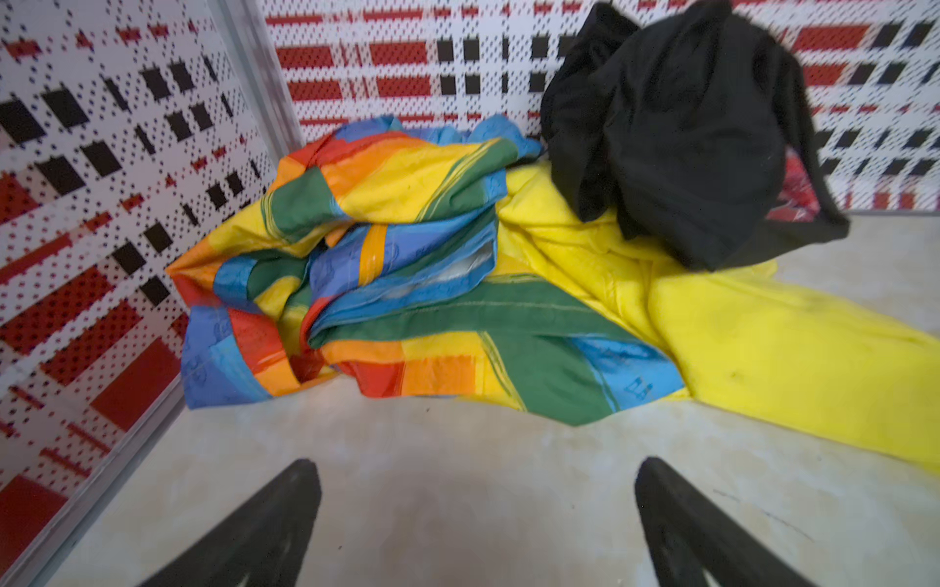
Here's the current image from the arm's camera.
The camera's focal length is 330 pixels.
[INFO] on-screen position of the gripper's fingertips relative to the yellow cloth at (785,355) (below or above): below
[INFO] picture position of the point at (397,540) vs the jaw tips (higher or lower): lower
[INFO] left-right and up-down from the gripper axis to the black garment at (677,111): 140 mm right / 89 mm up
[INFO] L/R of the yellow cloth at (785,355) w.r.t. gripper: right
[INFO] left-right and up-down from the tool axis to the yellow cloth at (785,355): 211 mm right / 49 mm down
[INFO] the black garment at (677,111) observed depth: 224 mm
